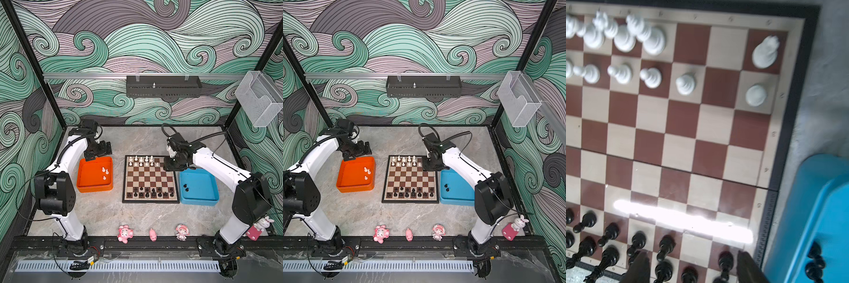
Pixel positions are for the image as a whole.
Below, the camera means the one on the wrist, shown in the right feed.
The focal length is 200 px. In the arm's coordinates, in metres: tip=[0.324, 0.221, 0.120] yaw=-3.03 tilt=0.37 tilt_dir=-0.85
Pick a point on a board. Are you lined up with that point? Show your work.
Board: pixel (647, 122)
Where the gripper would land: (712, 189)
Offset right in the picture ~ -0.066 m
Offset up in the picture ~ 0.062 m
Picture right, in the arm's axes = (cos(yaw), sin(yaw)) = (cos(-3.03), sin(-3.03)) = (-0.994, -0.111)
Picture up, in the arm's axes = (-sin(yaw), cos(yaw)) = (0.111, -0.994)
Move = offset right * picture right + offset up * picture up = -0.066 * (-0.994, -0.111) + 0.062 * (0.111, -0.994) = (0.072, -0.054) m
Target = tip + move = (0.324, 0.221) + (0.072, -0.054) = (0.396, 0.167) m
Distance to move = sqrt(0.072**2 + (-0.054)**2) = 0.090 m
Lined up (within 0.02 m)? 0.090 >= 0.02, so no
